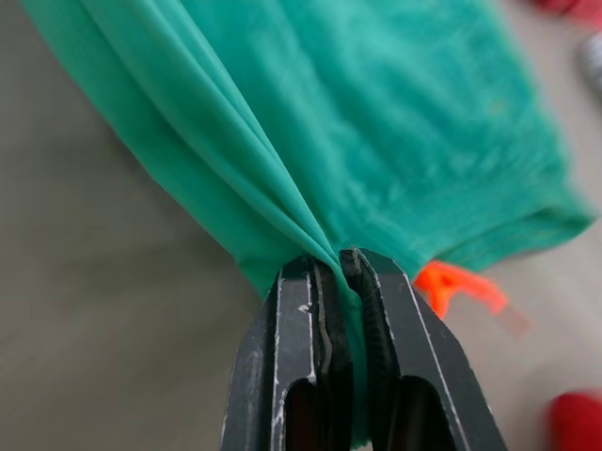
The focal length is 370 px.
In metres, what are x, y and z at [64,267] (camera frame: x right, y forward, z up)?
(-0.071, 0.109, -0.013)

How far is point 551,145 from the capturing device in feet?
0.698

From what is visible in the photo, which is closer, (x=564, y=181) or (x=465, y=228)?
(x=465, y=228)

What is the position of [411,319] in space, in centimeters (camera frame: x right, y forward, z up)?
(2.0, 6.5, -1.7)

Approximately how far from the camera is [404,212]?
0.444ft

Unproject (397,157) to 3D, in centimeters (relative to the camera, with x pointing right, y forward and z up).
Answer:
(3.7, 14.3, 2.6)

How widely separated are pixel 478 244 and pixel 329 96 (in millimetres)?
89

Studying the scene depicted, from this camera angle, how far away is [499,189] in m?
0.174

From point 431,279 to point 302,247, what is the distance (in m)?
0.065

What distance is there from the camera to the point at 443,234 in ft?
0.470

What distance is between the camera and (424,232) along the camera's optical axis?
0.137 metres

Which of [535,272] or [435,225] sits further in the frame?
[535,272]

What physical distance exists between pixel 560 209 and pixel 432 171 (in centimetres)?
9.5

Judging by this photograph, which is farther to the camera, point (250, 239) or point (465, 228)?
point (465, 228)

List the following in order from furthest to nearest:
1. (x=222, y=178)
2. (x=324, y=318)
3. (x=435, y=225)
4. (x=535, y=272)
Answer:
(x=535, y=272) → (x=435, y=225) → (x=222, y=178) → (x=324, y=318)

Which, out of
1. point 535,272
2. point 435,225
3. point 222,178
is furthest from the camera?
point 535,272

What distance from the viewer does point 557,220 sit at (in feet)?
0.629

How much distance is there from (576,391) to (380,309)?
153 millimetres

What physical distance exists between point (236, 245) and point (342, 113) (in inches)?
2.67

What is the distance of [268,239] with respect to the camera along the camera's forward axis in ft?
0.310

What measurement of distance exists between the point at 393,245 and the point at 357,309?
0.056 m

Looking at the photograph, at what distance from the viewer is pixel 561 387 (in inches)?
6.22

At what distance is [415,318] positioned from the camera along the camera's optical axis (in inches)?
2.57
